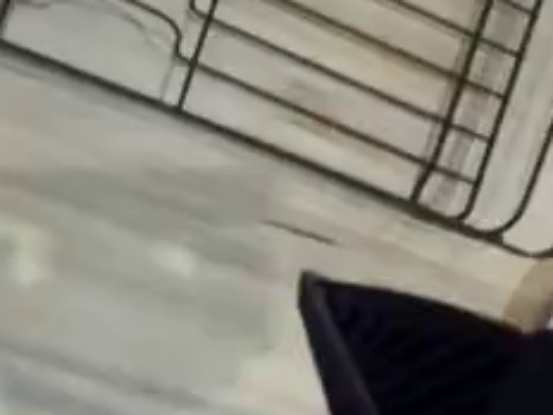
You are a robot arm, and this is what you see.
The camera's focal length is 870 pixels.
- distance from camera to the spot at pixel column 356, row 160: 549mm
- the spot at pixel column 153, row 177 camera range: 502mm
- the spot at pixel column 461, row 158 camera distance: 575mm
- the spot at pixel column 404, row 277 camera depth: 565mm
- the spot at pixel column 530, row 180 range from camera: 542mm
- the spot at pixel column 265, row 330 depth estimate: 532mm
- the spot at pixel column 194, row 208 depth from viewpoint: 512mm
